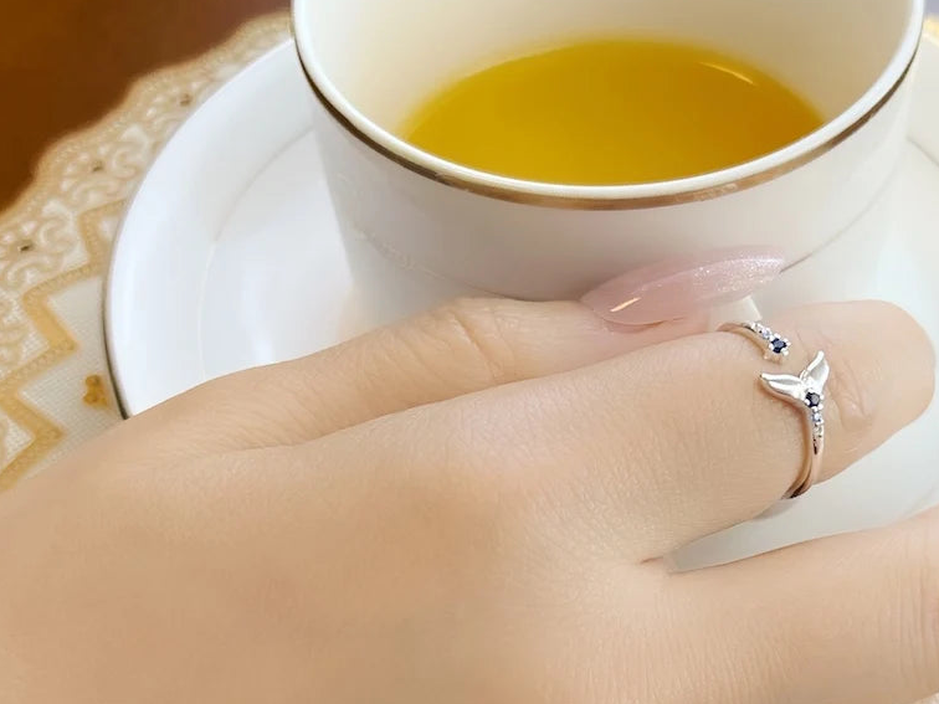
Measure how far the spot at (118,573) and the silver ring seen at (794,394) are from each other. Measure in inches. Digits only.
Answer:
3.1
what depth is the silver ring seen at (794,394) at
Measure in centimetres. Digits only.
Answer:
20.4
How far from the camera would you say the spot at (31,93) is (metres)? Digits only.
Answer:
0.312
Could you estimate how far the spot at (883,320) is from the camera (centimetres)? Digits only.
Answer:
21.6
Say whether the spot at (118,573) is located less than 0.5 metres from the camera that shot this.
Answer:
yes
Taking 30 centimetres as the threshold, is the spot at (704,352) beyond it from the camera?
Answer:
no
